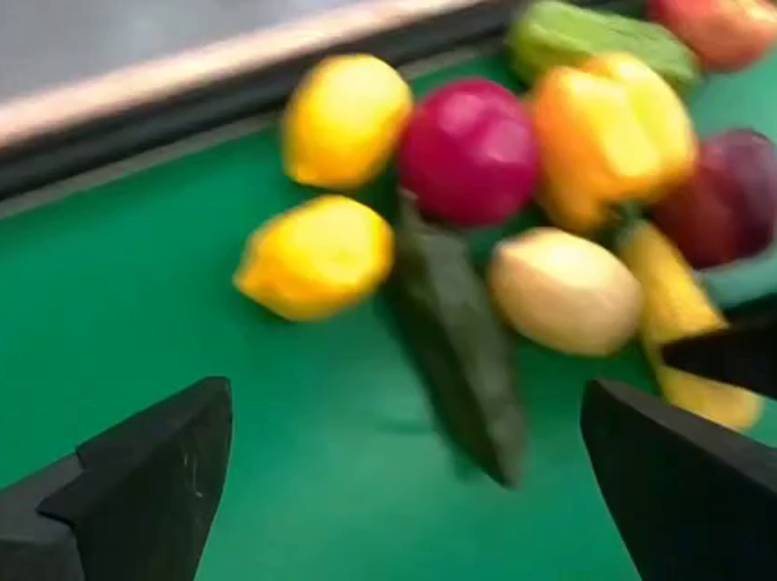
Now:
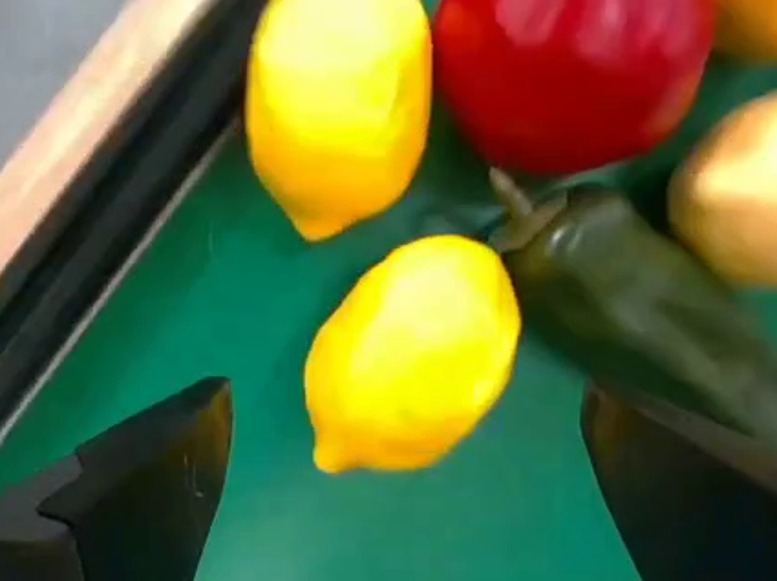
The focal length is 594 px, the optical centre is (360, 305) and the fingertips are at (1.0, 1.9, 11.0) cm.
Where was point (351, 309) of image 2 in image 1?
[302, 210]
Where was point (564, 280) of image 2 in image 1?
[419, 261]
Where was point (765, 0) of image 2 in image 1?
[562, 181]
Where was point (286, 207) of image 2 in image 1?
[287, 156]
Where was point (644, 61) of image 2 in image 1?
[500, 170]
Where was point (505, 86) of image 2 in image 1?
[432, 151]
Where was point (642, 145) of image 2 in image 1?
[483, 218]
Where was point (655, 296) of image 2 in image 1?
[463, 299]
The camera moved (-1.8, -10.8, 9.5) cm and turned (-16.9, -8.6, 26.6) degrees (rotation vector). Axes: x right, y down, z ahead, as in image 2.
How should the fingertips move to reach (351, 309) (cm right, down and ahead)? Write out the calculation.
Same point in image 1: (302, 210)
Lens distortion: small
Without the rotation = (302, 210) rotated by (16.9, 8.6, -26.6) degrees = (306, 43)
Parallax in y = 43 - 309 = -266 px
Pixels from centre = 43 - 305 = -262 px
Depth = (focal length * move down - pixels from centre * move ahead) / parallax = (594 * (-10.8) - (-262) * 9.5) / (-266) = (-6415.2 - (-2489)) / (-266) = -3926.2 / (-266) = 14.8 cm
Right of the camera = (x - centre x) * depth / focal length = (351 - 360) * 14.8 / 594 = -0.2 cm
Down from the camera = (y - centre y) * depth / focal length = (309 - 305) * 14.8 / 594 = 0.1 cm
Offset = (right, down, depth) - fingertips = (-0.2, 0.1, 14.8) - (1.0, 1.9, 11.0) = (-1.2, -1.8, 3.8) cm
Would the fingertips close on that exact spot? no
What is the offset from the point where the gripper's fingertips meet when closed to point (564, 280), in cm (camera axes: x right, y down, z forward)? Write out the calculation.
Same point in image 1: (419, 261)
Lens distortion: small
Without the rotation = (419, 261) rotated by (16.9, 8.6, -26.6) degrees = (444, 32)
Parallax in y = 32 - 280 = -248 px
Pixels from centre = 32 - 305 = -273 px
Depth = (focal length * move down - pixels from centre * move ahead) / parallax = (594 * (-10.8) - (-273) * 9.5) / (-248) = (-6415.2 - (-2593.5)) / (-248) = -3821.7 / (-248) = 15.4 cm
Right of the camera = (x - centre x) * depth / focal length = (564 - 360) * 15.4 / 594 = 5.3 cm
Down from the camera = (y - centre y) * depth / focal length = (280 - 305) * 15.4 / 594 = -0.6 cm
Offset = (right, down, depth) - fingertips = (5.3, -0.6, 15.4) - (1.0, 1.9, 11.0) = (4.3, -2.5, 4.4) cm
Would the fingertips close on that exact spot? no
